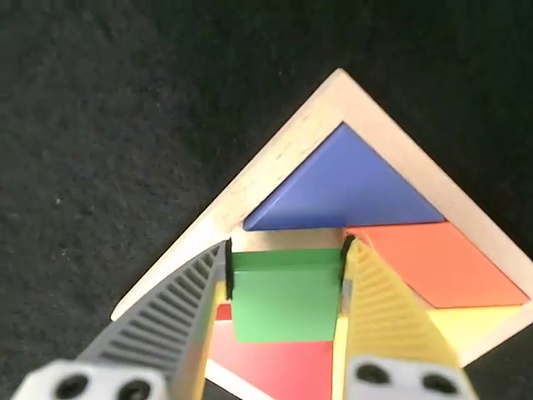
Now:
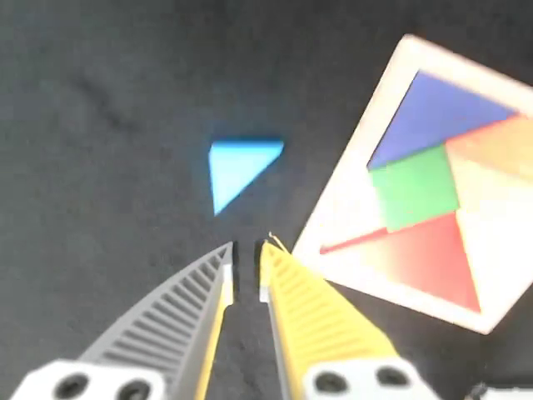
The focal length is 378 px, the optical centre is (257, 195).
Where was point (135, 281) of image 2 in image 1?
out of view
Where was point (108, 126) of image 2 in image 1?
out of view
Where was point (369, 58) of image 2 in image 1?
[286, 81]
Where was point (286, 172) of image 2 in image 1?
[136, 189]
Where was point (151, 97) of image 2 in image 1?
out of view
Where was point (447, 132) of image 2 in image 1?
[352, 212]
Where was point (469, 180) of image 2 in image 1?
hidden
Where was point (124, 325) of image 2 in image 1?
on the gripper
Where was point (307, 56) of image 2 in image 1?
[205, 43]
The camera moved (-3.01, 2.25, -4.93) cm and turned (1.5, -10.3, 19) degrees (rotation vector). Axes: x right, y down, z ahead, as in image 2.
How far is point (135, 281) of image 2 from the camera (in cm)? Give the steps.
Match in image 1: out of view, so can't triangulate
Estimated depth ≈ 21.8 cm
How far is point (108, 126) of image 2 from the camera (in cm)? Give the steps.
Match in image 1: out of view, so can't triangulate
Estimated depth ≈ 18.2 cm
